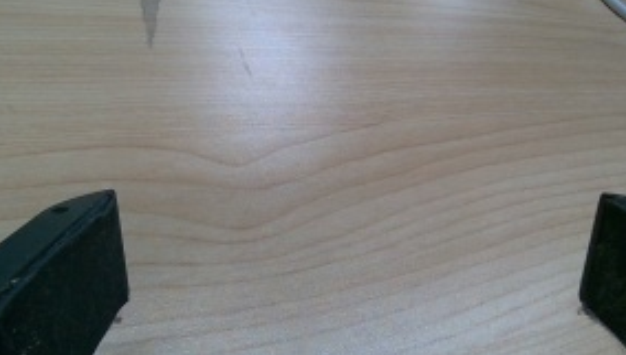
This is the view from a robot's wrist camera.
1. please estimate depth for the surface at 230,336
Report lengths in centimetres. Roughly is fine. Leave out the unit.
12
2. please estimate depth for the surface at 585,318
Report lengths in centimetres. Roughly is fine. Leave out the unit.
14
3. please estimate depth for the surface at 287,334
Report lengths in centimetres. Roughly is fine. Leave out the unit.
12
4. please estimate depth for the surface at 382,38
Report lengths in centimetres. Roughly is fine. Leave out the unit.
22
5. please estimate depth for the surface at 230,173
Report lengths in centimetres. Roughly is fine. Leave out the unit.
15
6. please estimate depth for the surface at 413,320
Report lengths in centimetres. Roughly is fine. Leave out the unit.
13
